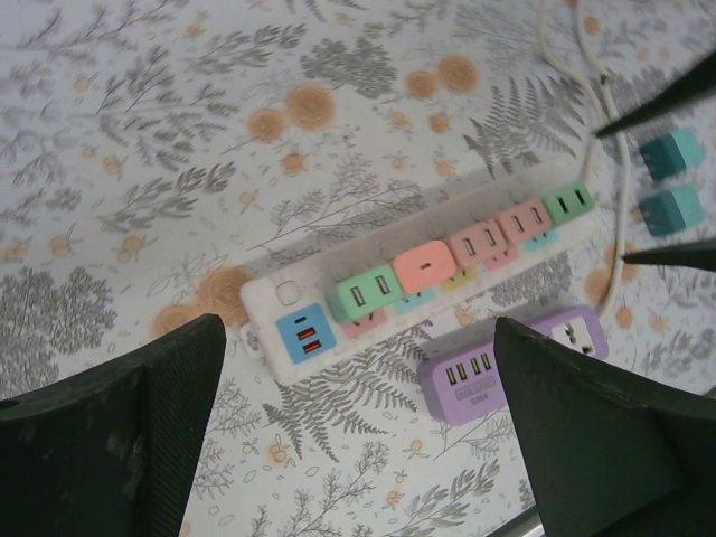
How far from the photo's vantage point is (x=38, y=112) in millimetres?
320

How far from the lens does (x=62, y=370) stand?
0.298 meters

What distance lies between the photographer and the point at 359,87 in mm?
384

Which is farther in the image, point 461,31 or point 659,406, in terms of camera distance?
point 461,31

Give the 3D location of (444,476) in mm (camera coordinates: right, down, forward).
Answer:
(72, 165, 347)

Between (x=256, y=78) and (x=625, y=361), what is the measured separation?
16.35 inches

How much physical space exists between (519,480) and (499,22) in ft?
1.397

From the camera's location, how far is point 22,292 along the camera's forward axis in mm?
300

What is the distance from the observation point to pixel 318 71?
1.237ft

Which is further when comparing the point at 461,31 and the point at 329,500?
the point at 461,31

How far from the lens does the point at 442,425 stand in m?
0.354

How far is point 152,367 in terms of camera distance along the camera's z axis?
0.099m

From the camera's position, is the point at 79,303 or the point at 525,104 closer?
the point at 79,303

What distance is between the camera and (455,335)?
14.49 inches

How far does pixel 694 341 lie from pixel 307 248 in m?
0.388

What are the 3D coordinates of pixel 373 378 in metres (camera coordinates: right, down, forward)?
(0.015, 0.086, 0.346)

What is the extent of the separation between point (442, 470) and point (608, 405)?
30.2 cm
